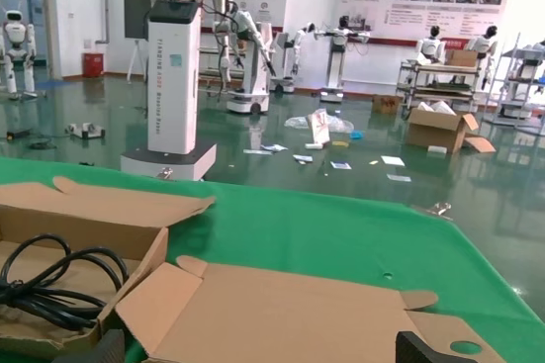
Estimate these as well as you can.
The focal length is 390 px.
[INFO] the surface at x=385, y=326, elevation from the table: 18 millimetres
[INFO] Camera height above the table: 282 millimetres
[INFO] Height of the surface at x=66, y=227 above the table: 33 millimetres
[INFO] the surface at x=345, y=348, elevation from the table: 31 millimetres
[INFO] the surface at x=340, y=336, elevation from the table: 27 millimetres
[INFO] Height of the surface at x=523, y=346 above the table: 0 millimetres
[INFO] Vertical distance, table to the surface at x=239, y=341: 40 millimetres
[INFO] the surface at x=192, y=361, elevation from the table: 52 millimetres
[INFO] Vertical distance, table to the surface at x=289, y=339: 34 millimetres
